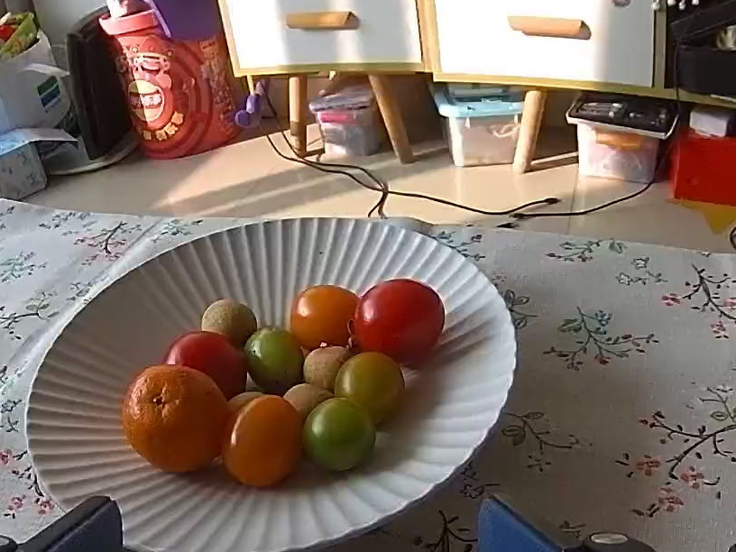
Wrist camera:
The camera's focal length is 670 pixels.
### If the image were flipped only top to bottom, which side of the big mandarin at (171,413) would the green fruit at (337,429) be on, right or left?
Right.

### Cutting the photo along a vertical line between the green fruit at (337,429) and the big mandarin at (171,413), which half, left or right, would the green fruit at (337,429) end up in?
Right.

